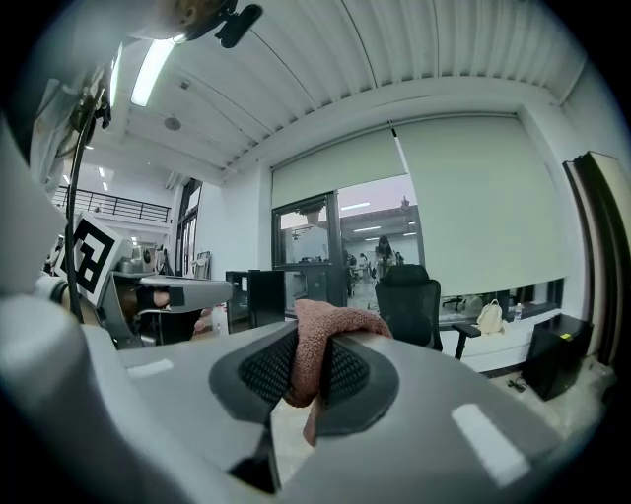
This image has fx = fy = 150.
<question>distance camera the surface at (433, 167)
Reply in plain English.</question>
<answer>3.7 ft.</answer>
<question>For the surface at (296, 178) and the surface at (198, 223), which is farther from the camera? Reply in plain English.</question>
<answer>It's the surface at (198, 223).</answer>
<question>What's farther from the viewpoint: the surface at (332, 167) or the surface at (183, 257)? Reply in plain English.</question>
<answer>The surface at (183, 257) sits farther back.</answer>
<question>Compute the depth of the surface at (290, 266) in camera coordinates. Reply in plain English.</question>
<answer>About 6.5 ft.</answer>
